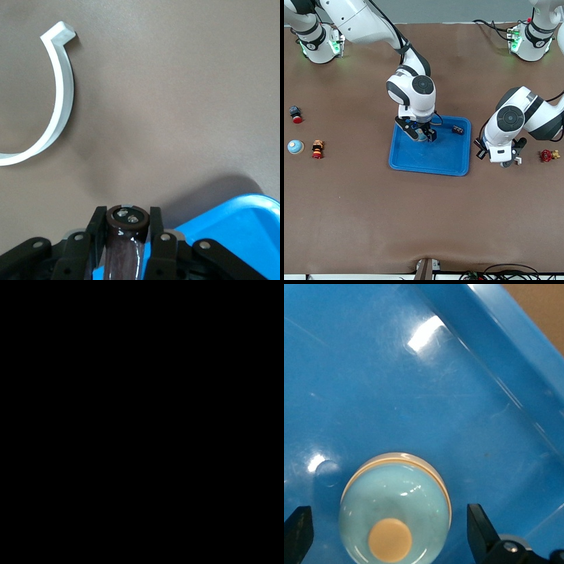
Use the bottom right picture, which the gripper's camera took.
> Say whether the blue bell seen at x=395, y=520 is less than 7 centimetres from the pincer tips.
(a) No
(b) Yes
b
